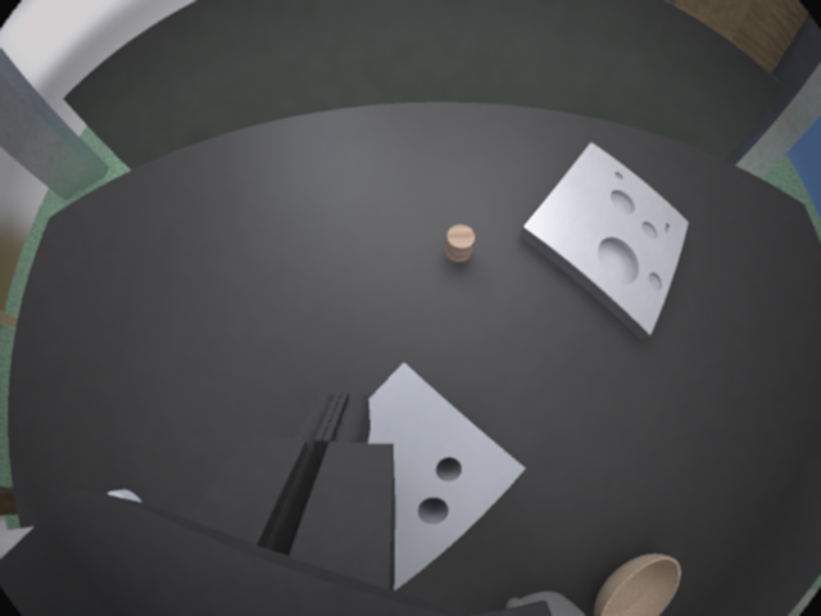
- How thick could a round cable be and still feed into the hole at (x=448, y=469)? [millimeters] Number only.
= 13
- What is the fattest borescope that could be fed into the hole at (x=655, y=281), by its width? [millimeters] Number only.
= 18
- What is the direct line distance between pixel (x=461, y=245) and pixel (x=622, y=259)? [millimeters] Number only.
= 159
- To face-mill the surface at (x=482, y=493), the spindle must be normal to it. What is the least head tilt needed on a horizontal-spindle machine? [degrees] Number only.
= 90
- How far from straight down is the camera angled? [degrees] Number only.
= 18
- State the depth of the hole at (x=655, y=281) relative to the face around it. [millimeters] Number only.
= 4
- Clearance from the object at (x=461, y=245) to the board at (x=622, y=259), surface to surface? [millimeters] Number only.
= 46
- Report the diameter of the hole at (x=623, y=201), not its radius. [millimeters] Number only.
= 31
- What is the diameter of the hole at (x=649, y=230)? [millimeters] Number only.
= 20
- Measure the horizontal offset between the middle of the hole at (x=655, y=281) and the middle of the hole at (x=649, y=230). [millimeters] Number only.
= 57
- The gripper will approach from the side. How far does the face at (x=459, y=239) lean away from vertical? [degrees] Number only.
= 89
